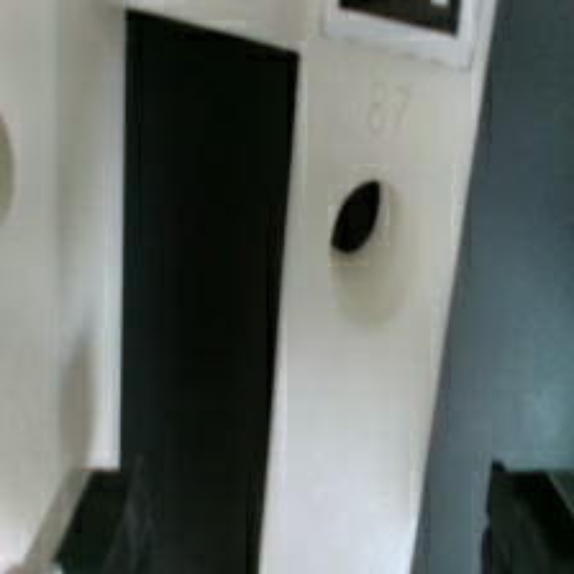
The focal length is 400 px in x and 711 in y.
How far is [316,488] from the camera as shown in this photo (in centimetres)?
8.1

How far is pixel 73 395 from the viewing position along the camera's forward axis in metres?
0.087

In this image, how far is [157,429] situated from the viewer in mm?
110

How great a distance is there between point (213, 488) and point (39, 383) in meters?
0.047

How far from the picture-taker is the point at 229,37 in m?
0.094

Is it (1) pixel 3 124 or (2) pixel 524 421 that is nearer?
(1) pixel 3 124

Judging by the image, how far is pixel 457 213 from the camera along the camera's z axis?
7.2 centimetres

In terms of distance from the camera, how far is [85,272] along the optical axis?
86 millimetres

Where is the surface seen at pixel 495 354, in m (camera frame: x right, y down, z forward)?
(0.055, 0.011, 0.109)

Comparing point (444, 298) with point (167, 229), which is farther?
point (167, 229)

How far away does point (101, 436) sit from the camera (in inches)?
3.80

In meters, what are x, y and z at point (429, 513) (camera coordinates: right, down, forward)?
(0.039, 0.037, 0.116)

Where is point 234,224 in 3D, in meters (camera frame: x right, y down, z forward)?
(-0.014, -0.008, 0.101)

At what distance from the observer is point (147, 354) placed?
0.349ft

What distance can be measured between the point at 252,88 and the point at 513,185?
0.066 meters

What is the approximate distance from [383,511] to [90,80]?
0.254 ft

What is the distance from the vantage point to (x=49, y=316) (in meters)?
0.080

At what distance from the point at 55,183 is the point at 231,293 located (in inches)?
1.65
